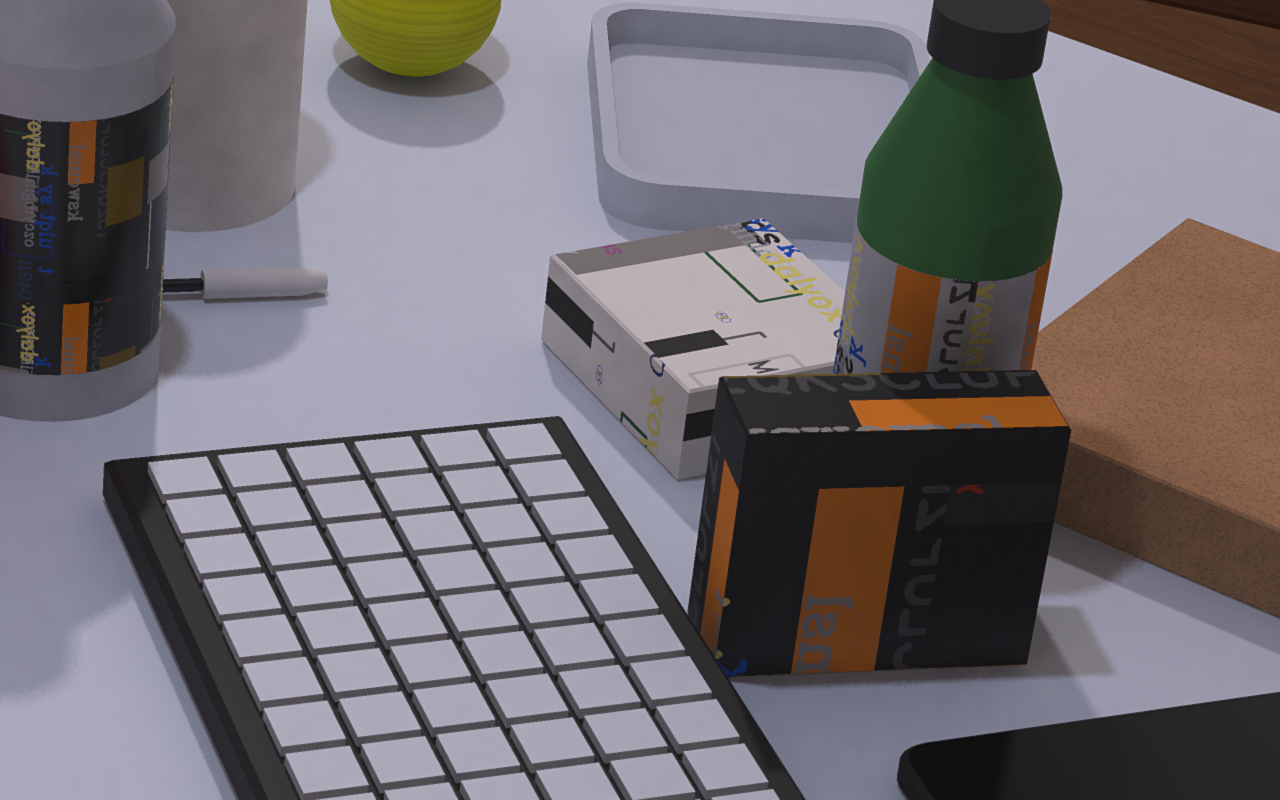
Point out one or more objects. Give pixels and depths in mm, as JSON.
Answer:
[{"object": "plug", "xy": [251, 282], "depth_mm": 1156}]

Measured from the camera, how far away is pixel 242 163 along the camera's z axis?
1186mm

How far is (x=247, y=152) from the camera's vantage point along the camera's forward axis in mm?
1185

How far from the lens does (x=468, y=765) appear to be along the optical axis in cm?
94.5

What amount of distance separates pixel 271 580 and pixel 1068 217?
357 mm

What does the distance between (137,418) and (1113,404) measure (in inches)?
10.74

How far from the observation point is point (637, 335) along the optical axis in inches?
43.56

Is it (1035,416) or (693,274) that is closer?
(1035,416)

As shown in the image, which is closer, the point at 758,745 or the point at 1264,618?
the point at 758,745

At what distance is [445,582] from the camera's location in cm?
101.2

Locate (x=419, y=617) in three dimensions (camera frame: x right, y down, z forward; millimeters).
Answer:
(-56, 55, 997)

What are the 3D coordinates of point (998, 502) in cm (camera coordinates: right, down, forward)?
(9.1, 2.6, 100.7)

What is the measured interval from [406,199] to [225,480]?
0.199 metres

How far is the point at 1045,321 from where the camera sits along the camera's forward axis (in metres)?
1.200

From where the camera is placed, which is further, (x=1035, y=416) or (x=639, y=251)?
(x=639, y=251)

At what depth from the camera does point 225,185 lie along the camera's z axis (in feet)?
3.894

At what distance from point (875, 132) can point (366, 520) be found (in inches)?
12.66

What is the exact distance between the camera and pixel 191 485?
1039 millimetres
